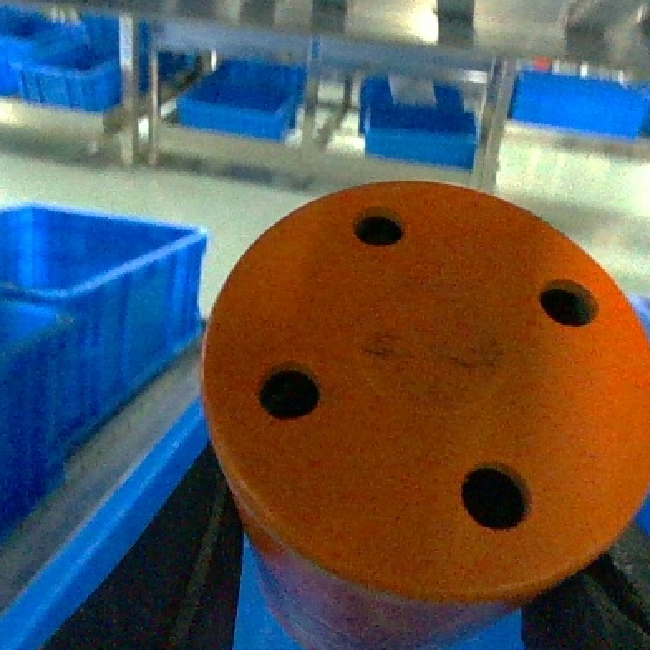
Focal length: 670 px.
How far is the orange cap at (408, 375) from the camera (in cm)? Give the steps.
True size ≈ 4.6 cm
Edges: (318, 200), (525, 600)
Apparent size = √((525 − 318)² + (600 − 200)²) = 450 px
Depth = focal length × true size ÷ apparent size = 670 × 4.6 ÷ 450 = 6.8 cm
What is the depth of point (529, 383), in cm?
6.5
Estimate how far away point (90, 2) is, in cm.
75.9
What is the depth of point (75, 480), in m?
0.599
